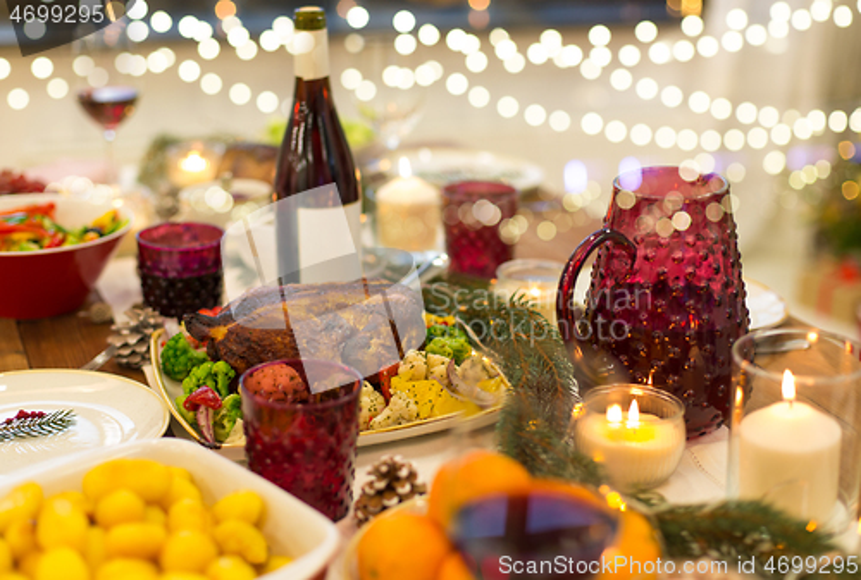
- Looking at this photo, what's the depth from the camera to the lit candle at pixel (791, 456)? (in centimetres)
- The lit candle at pixel (791, 456) has a depth from the camera of 89.0cm.
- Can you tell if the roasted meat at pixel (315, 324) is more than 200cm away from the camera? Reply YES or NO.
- NO
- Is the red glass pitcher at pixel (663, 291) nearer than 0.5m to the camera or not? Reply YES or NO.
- NO
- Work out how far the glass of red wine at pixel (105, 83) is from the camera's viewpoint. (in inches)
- The z-distance from the camera to the glass of red wine at pixel (105, 83) is 66.7in.
